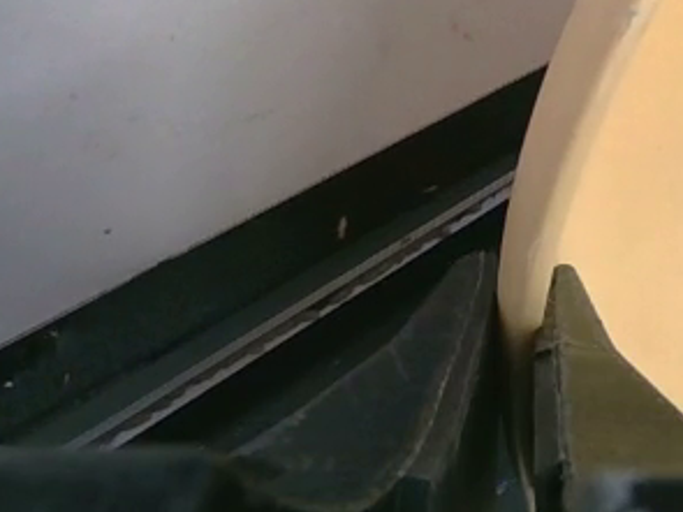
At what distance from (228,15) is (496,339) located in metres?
0.07

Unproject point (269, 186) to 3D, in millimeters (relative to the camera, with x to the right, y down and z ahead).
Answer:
(-11, -12, 176)

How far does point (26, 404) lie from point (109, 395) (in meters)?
0.01

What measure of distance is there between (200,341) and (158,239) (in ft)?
0.07

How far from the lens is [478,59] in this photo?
19.4 cm

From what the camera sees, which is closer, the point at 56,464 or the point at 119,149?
the point at 56,464

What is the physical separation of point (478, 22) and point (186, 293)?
74 millimetres

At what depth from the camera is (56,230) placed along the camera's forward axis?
0.16 metres

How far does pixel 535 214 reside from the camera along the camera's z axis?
0.354ft

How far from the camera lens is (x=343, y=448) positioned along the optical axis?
0.267 ft

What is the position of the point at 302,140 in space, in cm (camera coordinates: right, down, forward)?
(-0.6, -2.0, 17.6)

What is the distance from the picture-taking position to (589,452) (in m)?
0.08

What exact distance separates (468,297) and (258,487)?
8.2 cm

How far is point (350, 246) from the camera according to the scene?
0.19m

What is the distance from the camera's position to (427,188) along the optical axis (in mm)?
200

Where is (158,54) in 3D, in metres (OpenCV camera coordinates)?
(-0.026, -0.030, 0.154)

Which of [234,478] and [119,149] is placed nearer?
[234,478]

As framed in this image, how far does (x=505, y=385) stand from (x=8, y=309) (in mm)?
74

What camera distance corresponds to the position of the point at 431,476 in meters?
0.07

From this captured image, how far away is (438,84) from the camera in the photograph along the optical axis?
190 mm
